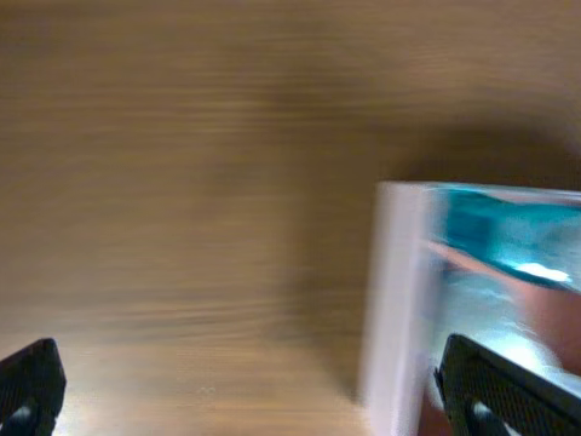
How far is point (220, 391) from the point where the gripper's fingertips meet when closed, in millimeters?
262

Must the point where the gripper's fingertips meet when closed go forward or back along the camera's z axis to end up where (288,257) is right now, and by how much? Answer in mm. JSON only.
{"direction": "forward", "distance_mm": 223}

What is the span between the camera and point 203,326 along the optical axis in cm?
32.0

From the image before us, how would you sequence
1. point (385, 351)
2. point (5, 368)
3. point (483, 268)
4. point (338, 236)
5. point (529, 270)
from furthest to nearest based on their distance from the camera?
point (338, 236) > point (385, 351) > point (483, 268) > point (529, 270) > point (5, 368)

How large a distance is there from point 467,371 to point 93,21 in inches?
13.49

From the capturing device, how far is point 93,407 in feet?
1.061

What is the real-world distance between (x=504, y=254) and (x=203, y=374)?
0.809 feet

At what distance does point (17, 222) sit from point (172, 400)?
7.83 inches

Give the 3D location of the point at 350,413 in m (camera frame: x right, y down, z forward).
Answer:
(0.049, 0.163, 0.331)

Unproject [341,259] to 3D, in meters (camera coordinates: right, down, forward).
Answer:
(0.040, 0.033, 0.319)

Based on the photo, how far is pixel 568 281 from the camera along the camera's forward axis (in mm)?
170

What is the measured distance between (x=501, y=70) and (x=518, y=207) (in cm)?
16.6

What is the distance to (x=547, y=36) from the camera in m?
0.311

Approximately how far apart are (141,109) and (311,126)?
136 millimetres

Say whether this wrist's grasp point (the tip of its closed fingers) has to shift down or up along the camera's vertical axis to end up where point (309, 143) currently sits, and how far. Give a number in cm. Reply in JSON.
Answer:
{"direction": "up", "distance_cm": 9.2}

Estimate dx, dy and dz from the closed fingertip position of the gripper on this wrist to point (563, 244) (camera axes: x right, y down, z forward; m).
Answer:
(0.121, -0.023, 0.075)

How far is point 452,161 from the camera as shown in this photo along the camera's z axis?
316mm

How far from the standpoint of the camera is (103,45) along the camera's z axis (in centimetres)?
29.9

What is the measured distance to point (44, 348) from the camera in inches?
3.29

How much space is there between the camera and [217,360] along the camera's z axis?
1.060 feet

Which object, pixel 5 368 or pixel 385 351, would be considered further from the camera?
pixel 385 351

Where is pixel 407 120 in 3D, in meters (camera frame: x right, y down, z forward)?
(0.089, -0.075, 0.312)

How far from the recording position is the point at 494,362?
81 millimetres

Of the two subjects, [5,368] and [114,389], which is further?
[114,389]

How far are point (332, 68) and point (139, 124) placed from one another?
157 millimetres

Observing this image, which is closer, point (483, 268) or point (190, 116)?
point (483, 268)

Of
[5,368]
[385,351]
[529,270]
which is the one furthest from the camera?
[385,351]
